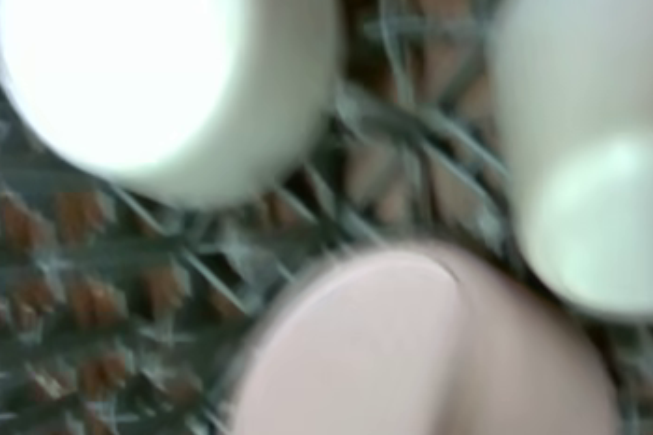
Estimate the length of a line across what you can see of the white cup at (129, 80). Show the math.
Real size: about 11.1 cm
Endpoints: (0, 80), (334, 80)
Apparent size = 334 - 0 = 334 px
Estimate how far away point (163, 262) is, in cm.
26.0
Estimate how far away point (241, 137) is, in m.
0.20
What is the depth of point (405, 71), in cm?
23.5
